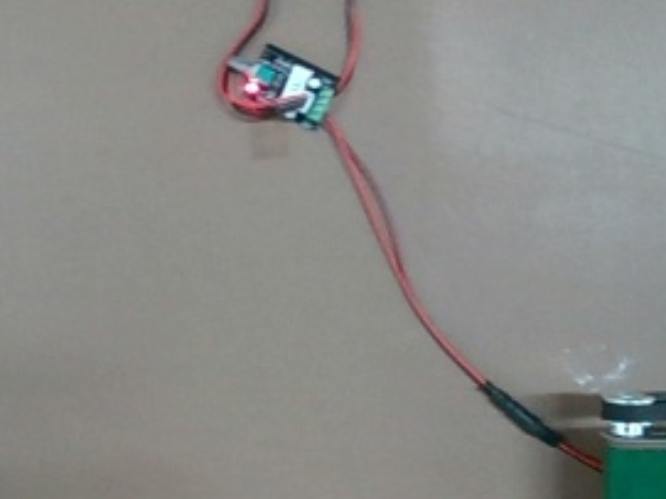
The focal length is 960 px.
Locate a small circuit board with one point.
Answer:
[281,89]

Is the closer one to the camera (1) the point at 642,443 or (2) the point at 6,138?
(1) the point at 642,443

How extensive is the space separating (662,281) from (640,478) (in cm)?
12.9

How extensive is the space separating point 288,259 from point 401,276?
7.0 cm

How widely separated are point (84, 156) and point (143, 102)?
4.9cm

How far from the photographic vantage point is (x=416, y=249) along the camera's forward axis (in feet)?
1.939

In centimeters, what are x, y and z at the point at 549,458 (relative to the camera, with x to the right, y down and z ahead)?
(13.5, 13.1, 60.0)

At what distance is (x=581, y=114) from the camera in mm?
593

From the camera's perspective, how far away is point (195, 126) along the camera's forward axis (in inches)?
22.86

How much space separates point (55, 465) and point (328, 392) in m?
0.178

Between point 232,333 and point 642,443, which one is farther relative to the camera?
point 232,333

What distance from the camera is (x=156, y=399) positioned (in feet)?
1.920

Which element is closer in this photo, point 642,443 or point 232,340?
point 642,443

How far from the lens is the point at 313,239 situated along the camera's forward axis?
58.7cm

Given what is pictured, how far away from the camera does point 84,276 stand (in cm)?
58.0

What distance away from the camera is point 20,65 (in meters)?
0.573

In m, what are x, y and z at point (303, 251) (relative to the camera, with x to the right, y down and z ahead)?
(-0.019, 0.002, 0.587)

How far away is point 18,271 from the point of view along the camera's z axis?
1.895 ft
